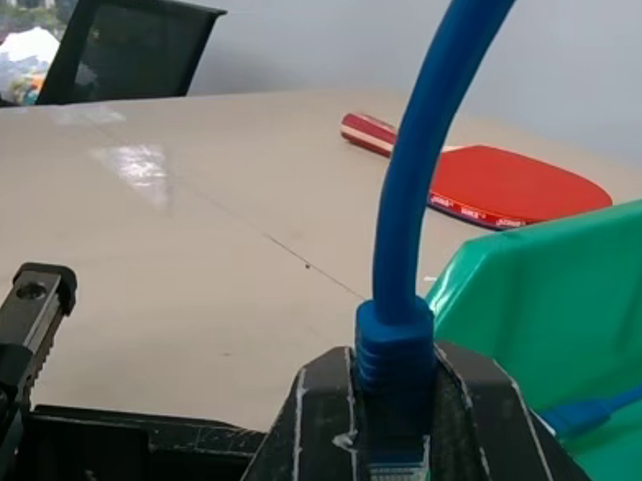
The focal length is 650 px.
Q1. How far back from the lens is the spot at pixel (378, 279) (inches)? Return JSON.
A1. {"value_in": 3.2}

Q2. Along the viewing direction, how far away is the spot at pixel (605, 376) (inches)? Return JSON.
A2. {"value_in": 9.3}

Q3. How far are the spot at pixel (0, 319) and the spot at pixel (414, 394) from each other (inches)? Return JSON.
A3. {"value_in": 3.7}

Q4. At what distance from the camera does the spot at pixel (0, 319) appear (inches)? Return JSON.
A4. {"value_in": 5.3}

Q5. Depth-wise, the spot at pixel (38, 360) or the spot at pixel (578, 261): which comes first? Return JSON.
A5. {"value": "spot at pixel (38, 360)"}

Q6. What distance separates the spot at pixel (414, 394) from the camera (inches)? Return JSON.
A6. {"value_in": 3.4}

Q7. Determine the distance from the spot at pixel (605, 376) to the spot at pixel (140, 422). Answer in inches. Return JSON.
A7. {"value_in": 7.1}

